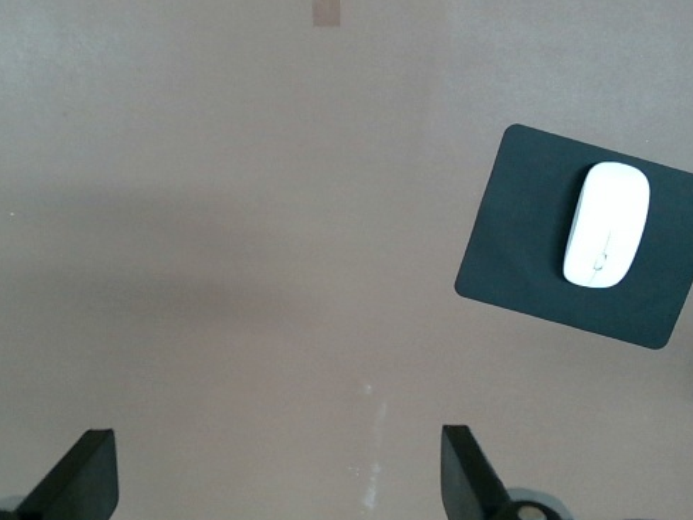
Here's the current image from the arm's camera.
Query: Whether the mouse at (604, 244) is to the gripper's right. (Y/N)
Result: Y
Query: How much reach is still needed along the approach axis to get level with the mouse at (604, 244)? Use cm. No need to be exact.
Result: 31 cm ahead.
